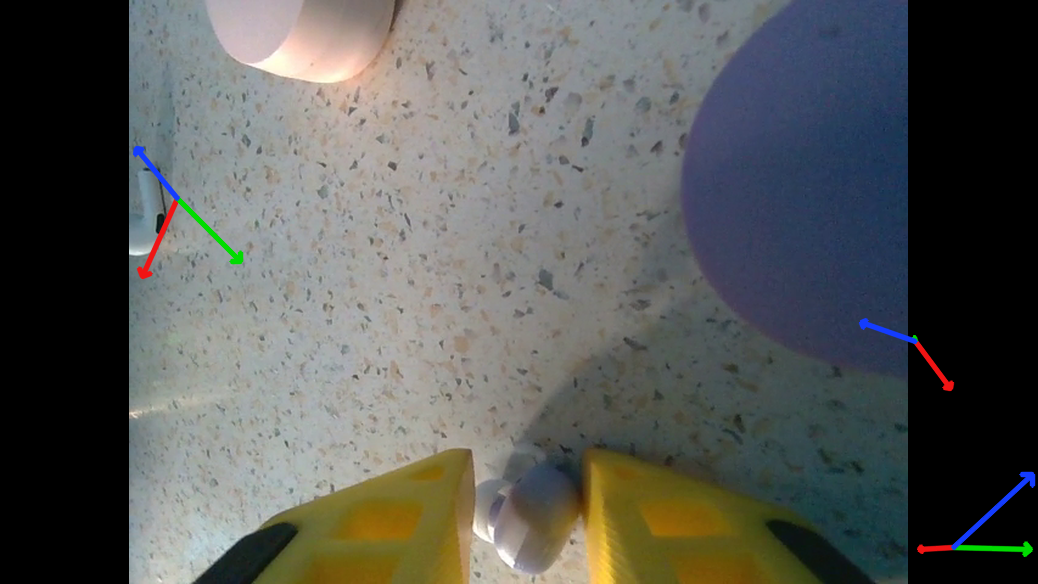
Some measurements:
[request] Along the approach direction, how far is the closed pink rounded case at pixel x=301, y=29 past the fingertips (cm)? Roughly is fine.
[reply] Approximately 4cm.
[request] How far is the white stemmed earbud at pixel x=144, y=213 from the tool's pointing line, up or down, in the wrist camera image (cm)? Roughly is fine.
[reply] 2cm up.
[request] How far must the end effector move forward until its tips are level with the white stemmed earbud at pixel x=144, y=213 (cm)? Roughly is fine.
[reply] Approximately 10cm.
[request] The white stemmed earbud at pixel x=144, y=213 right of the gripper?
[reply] Nope.
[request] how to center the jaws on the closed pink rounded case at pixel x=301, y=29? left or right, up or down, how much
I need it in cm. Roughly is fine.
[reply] 4cm to the left; 8cm up.
